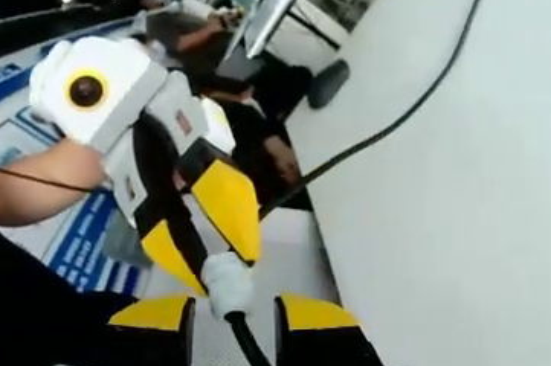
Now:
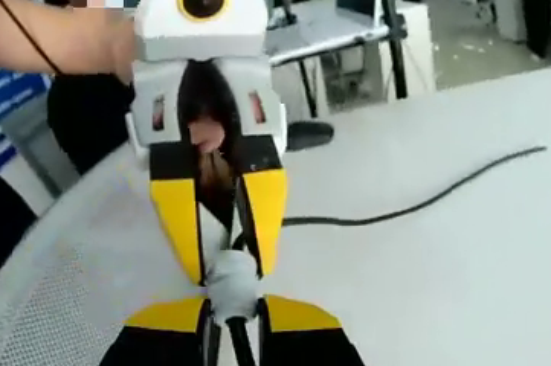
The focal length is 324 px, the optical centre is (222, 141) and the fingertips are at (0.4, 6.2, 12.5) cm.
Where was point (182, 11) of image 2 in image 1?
[82, 109]
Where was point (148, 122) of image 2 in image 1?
[126, 198]
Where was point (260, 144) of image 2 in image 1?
[194, 152]
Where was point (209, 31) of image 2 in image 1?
[114, 102]
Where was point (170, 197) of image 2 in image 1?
[155, 244]
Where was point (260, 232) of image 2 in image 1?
[226, 229]
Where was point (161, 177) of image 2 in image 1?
[145, 233]
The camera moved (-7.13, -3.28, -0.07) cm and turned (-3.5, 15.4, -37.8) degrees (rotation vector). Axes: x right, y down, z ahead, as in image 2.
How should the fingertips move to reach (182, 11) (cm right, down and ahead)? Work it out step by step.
In image 1: (82, 109)
Lens distortion: small
With the camera's turn undone = (82, 109) rotated by (3.5, -15.4, 37.8) degrees = (34, -40)
Disparity in x = 34 - 182 = -148 px
Pixels from centre = 34 - 222 = -188 px
Depth = (focal length * move right - pixels from centre * move ahead) / disparity = (324 * (-7.13) - (-188) * (-0.07)) / (-148) = (-2310.12 - 13.16) / (-148) = -2323.28 / (-148) = 15.7 cm
Right of the camera ~ -2.1 cm
Down from the camera ~ -6.8 cm
From the fingertips = (right, down, depth) - fingertips = (-2.1, -6.8, 15.7) - (0.4, 6.2, 12.5) = (-2.5, -13.0, 3.2) cm
Between the fingers? no
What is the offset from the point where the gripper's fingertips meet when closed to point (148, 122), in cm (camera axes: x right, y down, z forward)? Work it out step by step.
In image 1: (126, 198)
Lens distortion: small
With the camera's turn undone = (126, 198) rotated by (3.5, -15.4, 37.8) degrees = (16, 75)
Disparity in x = 16 - 148 = -132 px
Pixels from centre = 16 - 222 = -206 px
Depth = (focal length * move right - pixels from centre * move ahead) / disparity = (324 * (-7.13) - (-206) * (-0.07)) / (-132) = (-2310.12 - 14.42) / (-132) = -2324.54 / (-132) = 17.6 cm
Right of the camera = (x - centre x) * depth / focal length = (148 - 222) * 17.6 / 324 = -4.0 cm
Down from the camera = (y - centre y) * depth / focal length = (122 - 141) * 17.6 / 324 = -1.0 cm
From the fingertips = (right, down, depth) - fingertips = (-4.0, -1.0, 17.6) - (0.4, 6.2, 12.5) = (-4.4, -7.2, 5.1) cm
Between the fingers? no
